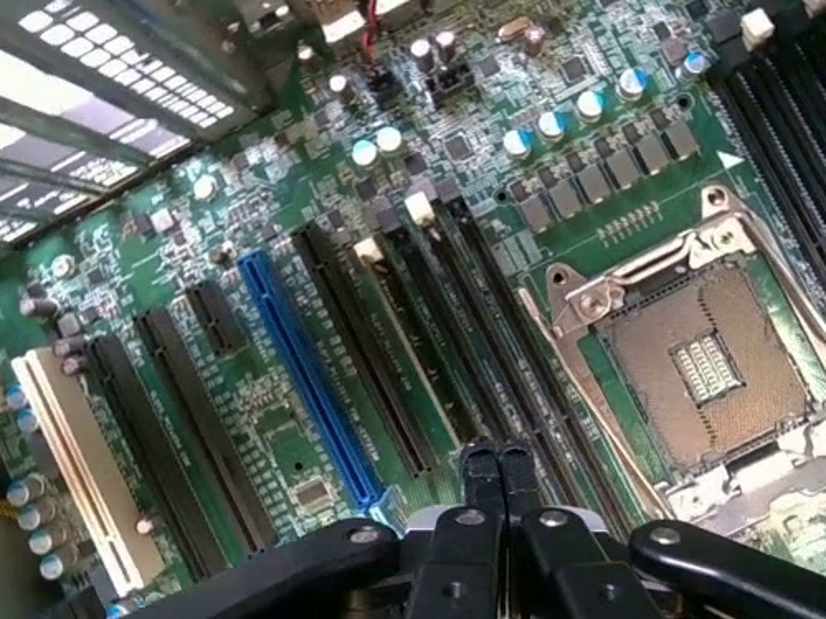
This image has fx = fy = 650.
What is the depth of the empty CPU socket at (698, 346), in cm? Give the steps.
True size ≈ 8.5 cm
Opposite edges: (649, 248), (774, 498)
Apparent size = √((774 - 649)² + (498 - 248)²) = 280 px
Depth = focal length · true size / apparent size = 650 · 8.5 / 280 = 19.7 cm
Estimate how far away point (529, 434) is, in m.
0.21
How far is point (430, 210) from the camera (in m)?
0.20
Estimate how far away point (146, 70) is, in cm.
16.3
